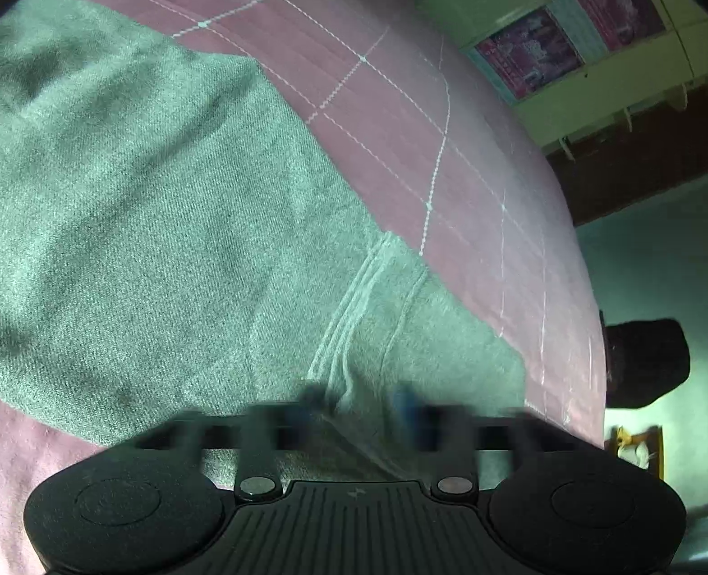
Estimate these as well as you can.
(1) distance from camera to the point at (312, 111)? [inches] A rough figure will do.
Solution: The point at (312, 111) sits about 10 inches away.
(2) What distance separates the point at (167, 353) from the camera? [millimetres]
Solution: Depth: 127 millimetres.
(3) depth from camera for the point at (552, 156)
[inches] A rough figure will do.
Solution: It's 80 inches away.
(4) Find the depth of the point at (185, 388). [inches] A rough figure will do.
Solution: The depth is 5 inches.
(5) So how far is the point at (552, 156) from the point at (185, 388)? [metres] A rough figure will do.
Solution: Looks like 2.64 metres.
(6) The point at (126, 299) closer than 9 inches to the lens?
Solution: yes
